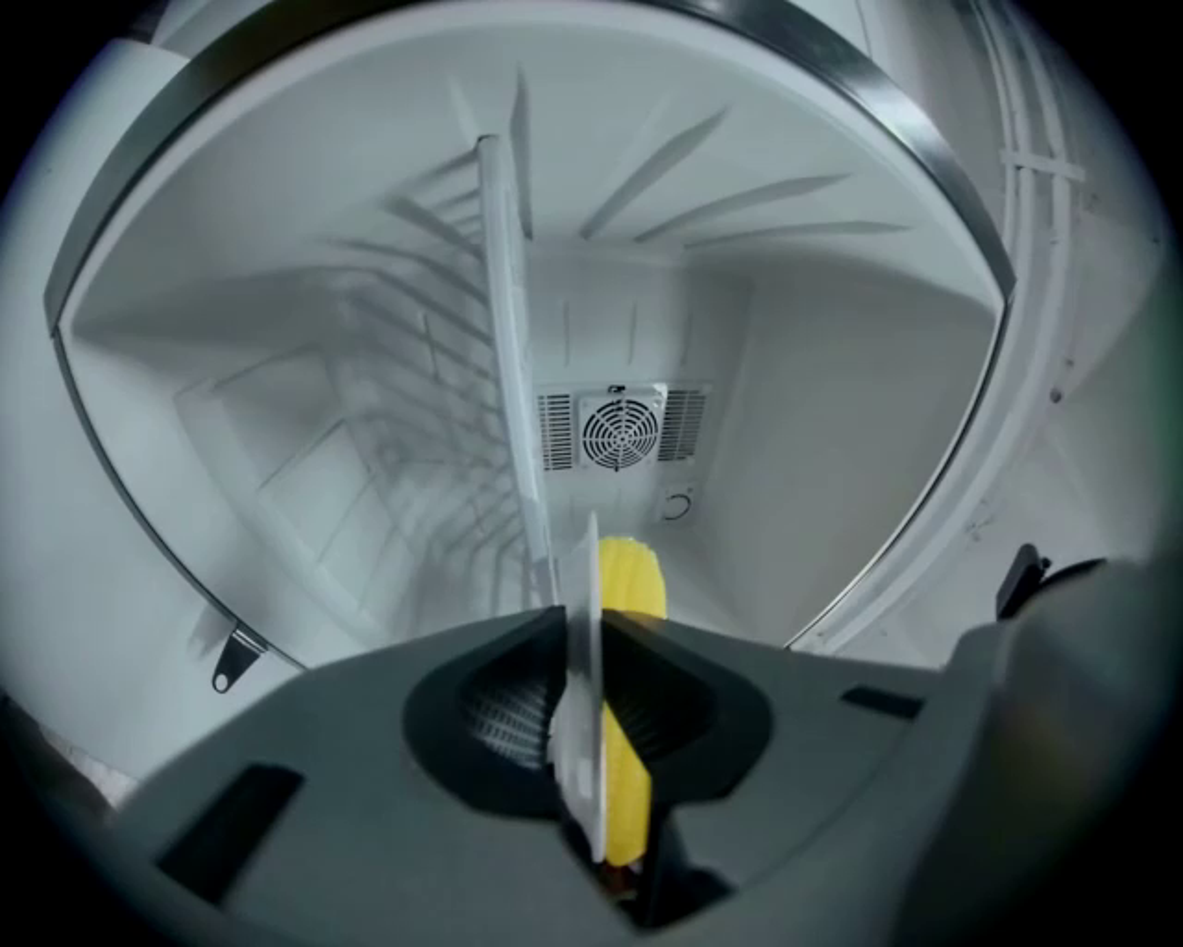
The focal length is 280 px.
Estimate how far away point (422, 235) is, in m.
0.107
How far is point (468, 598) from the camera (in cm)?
30.9
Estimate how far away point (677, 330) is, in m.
0.240
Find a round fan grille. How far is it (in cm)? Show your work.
Pixel: (621, 430)
Endpoints: (583, 434), (657, 434)
Apparent span = 657 − 583 = 74 px
True span ≈ 7.9 cm
Depth = focal length × true span / apparent span = 280 × 7.9 / 74 = 29.9 cm
